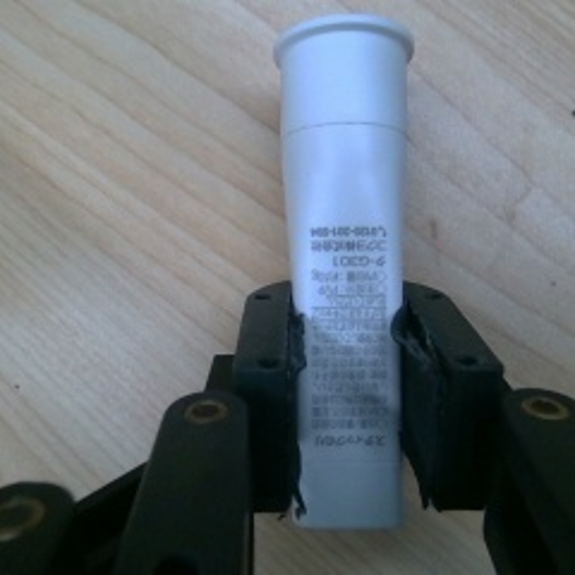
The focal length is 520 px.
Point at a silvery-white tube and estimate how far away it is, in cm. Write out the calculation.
Pixel: (343, 53)
Endpoints: (293, 271), (401, 271)
Apparent size = 401 − 293 = 108 px
True size ≈ 1.6 cm
Distance = focal length × true size / apparent size = 520 × 1.6 / 108 = 7.7 cm
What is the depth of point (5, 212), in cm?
11.3
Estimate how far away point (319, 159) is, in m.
0.075
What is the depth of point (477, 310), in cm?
11.2
